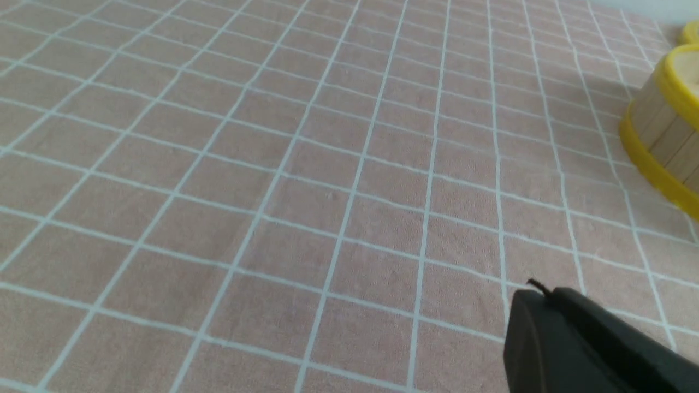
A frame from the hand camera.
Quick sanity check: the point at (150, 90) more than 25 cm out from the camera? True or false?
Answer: true
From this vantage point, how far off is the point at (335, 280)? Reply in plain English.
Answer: The camera is 26.2 cm from the point at (335, 280).
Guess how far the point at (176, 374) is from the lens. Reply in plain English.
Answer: Depth: 20.7 cm.
